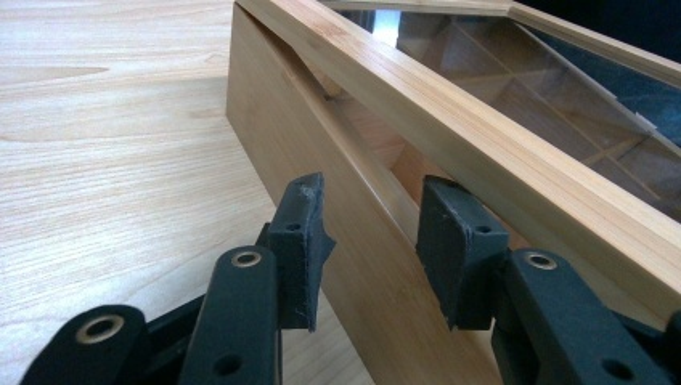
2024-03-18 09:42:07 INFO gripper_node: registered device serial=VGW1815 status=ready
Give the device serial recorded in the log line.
The device serial recorded in the log line is VGW1815.
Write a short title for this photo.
Gripper Beside a Clear-Lidded Wooden Box
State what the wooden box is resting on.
The wooden box is resting on a light surface with a wood-grain pattern.
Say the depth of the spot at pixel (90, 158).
17.9 centimeters.
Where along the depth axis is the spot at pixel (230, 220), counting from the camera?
18.1 centimeters.
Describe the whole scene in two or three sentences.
Two black gripper jaws reach in from the bottom of the view towards the edge of a wooden box. The box has a wood-framed lid with a clear panel, and the lid is slightly raised so a gap shows along the side. Dividers are visible through the panel, and the box sits on a pale wood-grain surface.
